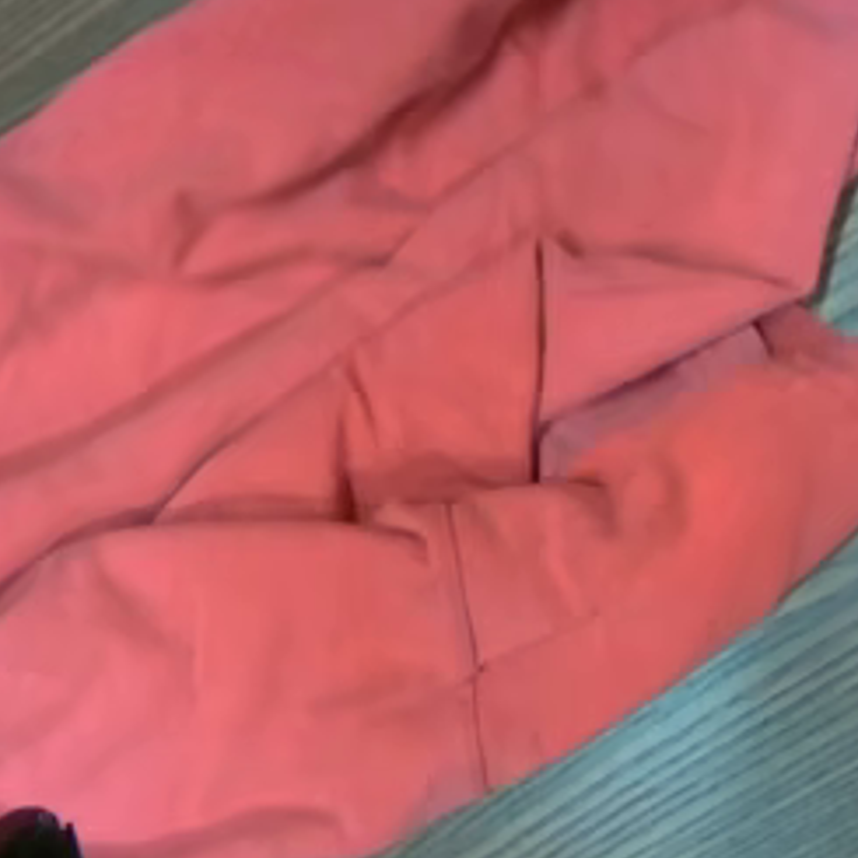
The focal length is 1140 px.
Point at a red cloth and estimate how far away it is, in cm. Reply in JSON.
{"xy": [309, 429], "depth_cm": 34.8}
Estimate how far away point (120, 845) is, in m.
0.361
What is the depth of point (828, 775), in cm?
31.4
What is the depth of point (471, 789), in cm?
33.0
